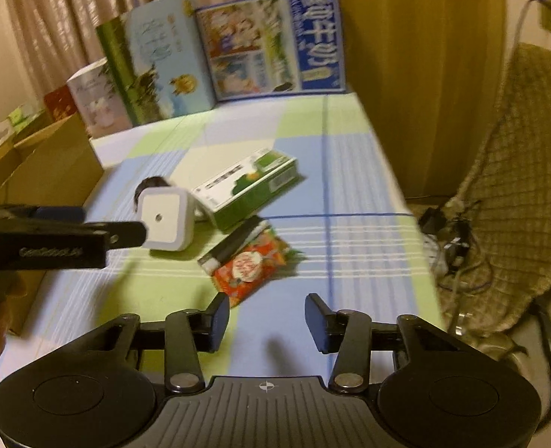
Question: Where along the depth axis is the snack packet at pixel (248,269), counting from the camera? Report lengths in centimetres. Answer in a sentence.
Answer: The snack packet at pixel (248,269) has a depth from the camera of 23.4 centimetres.

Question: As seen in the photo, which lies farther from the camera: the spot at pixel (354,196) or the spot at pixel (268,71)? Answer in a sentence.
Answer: Comparing the spot at pixel (268,71) and the spot at pixel (354,196), the more distant object is the spot at pixel (268,71).

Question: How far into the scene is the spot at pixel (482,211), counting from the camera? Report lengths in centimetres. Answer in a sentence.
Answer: Measured from the camera, the spot at pixel (482,211) is 59.5 centimetres away.

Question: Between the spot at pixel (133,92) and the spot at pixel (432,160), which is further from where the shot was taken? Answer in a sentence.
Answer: Between the spot at pixel (432,160) and the spot at pixel (133,92), the greater distance from the camera belongs to the spot at pixel (432,160).

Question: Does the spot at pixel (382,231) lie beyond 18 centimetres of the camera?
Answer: Yes

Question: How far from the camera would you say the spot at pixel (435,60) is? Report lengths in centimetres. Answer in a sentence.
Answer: Seen from the camera, the spot at pixel (435,60) lies at a depth of 52.3 centimetres.

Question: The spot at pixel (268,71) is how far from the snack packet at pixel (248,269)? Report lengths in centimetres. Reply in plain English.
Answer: Straight-line distance, the snack packet at pixel (248,269) to the spot at pixel (268,71): 44.8 centimetres.

